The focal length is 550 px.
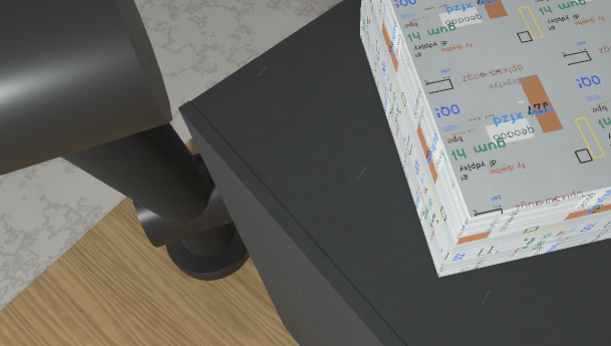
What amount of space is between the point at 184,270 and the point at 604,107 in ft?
2.487

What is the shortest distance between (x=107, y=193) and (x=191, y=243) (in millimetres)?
1122

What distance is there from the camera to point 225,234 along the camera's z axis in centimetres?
85.8

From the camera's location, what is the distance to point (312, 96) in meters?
0.316

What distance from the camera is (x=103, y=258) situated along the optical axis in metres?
0.934

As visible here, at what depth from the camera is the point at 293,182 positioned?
29.2cm

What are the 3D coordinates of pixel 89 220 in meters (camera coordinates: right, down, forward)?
(-0.699, 0.154, 1.801)

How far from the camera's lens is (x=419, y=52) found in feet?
0.766

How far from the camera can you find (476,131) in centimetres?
21.4

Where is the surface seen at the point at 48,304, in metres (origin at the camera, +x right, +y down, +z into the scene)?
(-0.418, 0.214, 0.904)

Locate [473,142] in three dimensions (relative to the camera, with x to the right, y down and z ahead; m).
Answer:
(0.065, -0.012, 0.212)

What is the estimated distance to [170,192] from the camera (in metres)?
0.564

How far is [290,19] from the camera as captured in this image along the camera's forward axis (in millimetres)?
2139

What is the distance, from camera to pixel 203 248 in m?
0.849
